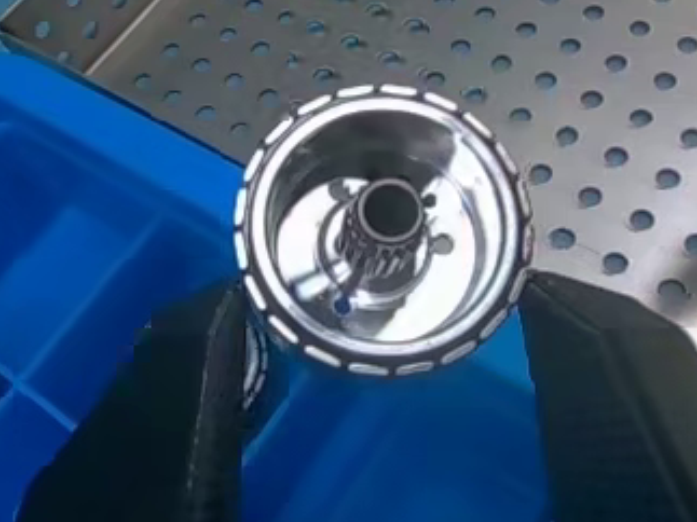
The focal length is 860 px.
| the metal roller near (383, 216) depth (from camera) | 4.3 in |
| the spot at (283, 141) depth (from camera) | 4.4 in |
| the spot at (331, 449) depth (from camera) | 7.9 in |
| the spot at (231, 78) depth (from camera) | 10.7 in |
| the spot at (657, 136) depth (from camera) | 9.5 in |
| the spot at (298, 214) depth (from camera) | 4.6 in |
